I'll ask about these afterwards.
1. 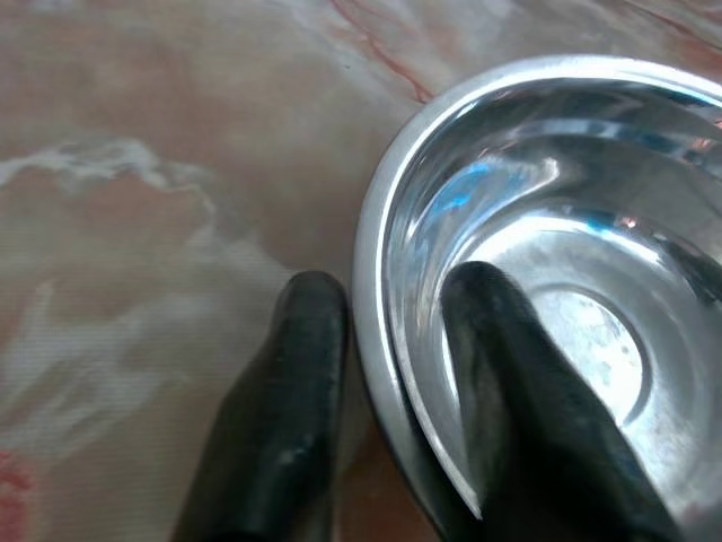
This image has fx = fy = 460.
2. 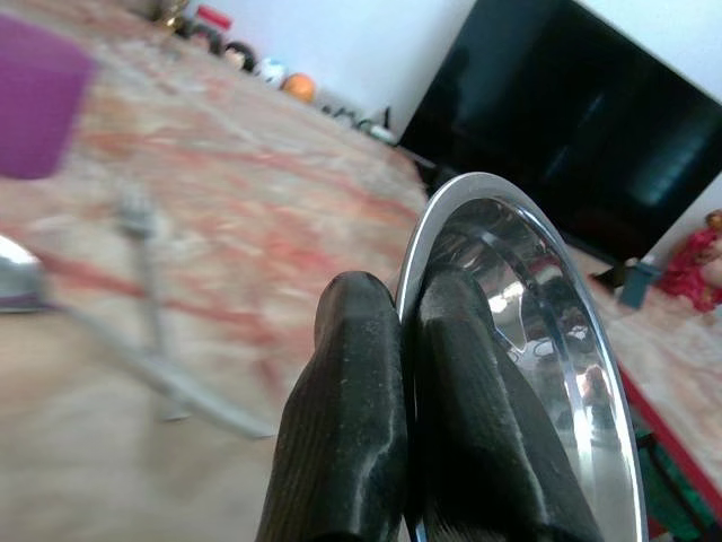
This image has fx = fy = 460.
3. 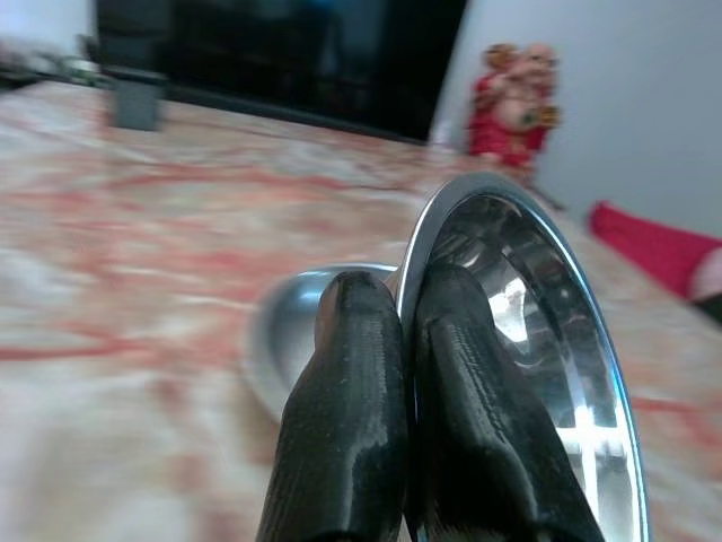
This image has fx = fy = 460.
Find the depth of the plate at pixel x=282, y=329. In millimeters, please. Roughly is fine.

286 mm

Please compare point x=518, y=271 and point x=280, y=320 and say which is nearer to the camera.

Point x=518, y=271

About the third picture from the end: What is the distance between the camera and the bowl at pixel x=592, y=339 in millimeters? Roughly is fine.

147 mm

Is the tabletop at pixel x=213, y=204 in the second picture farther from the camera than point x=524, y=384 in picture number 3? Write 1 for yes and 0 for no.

1

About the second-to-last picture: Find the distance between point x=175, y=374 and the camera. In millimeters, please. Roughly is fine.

227 mm

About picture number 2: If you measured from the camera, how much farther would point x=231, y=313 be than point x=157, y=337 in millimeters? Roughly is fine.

49 mm

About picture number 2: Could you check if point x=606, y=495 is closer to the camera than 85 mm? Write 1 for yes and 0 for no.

0

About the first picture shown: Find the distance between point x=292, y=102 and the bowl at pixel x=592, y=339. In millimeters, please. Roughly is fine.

141 mm

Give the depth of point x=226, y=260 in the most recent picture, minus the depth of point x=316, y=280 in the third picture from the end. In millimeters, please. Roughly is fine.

293 mm

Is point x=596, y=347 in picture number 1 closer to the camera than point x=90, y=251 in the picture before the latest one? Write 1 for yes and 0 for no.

1

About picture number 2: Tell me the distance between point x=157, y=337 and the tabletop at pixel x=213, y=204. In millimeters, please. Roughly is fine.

186 mm

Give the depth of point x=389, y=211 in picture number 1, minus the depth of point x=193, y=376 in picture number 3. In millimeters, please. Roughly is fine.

-165 mm

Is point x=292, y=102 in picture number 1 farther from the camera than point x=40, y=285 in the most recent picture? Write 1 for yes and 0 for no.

0

